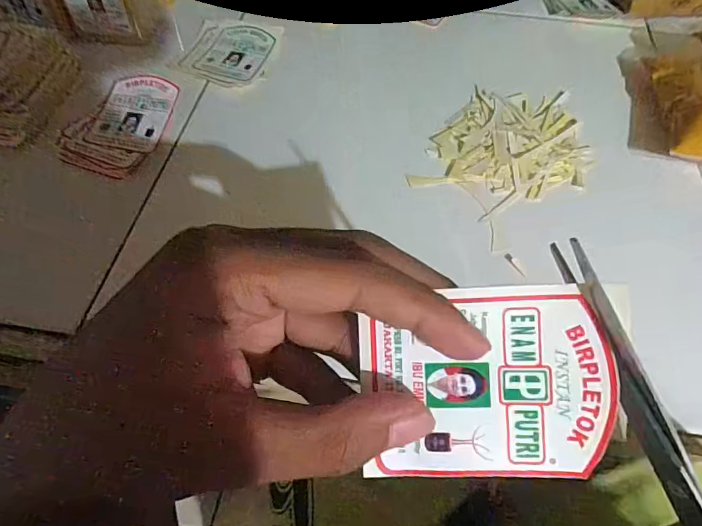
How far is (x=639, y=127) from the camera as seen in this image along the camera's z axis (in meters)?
0.36

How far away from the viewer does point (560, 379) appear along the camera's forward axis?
13.8 cm

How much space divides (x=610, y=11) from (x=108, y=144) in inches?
18.90

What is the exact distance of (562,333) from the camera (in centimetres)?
13.7

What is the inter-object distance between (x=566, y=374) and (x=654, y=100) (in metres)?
0.34

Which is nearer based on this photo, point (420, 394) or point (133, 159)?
point (420, 394)

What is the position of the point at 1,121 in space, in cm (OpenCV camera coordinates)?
(-24.6, -9.9, 32.1)

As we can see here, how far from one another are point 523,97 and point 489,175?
9.9 cm

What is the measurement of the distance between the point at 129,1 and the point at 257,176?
0.20m

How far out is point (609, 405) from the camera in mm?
134

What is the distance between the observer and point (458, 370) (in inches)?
5.64

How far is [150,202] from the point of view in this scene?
30.9 cm

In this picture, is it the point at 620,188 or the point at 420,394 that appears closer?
the point at 420,394

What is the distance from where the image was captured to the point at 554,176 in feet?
1.10

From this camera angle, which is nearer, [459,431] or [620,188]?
[459,431]

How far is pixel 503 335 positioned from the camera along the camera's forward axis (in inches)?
5.54

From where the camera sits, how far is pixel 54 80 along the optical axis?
13.74 inches

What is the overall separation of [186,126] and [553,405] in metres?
0.32

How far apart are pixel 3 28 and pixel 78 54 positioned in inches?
1.91

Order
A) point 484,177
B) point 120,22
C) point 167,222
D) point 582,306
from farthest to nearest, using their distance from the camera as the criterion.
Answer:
point 120,22
point 484,177
point 167,222
point 582,306

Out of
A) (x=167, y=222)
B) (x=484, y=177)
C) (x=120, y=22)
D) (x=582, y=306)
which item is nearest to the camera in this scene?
(x=582, y=306)

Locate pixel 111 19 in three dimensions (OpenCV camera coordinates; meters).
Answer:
(-0.199, -0.203, 0.380)

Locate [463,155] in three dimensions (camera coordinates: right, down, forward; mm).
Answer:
(85, -82, 344)
